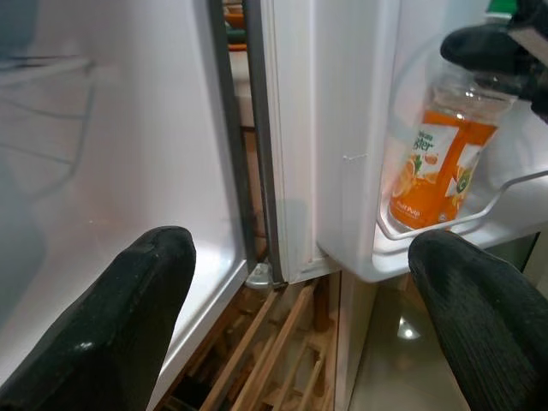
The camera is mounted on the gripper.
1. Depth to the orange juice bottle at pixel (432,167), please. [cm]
Roughly 26.4 centimeters
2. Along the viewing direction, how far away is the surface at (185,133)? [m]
Roughly 0.286 meters
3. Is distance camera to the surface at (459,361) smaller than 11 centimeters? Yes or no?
Yes
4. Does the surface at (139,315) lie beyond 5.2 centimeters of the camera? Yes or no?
Yes
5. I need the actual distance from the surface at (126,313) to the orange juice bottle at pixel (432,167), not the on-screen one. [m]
Roughly 0.254 meters
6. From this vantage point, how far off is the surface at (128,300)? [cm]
Roughly 6.3 centimeters
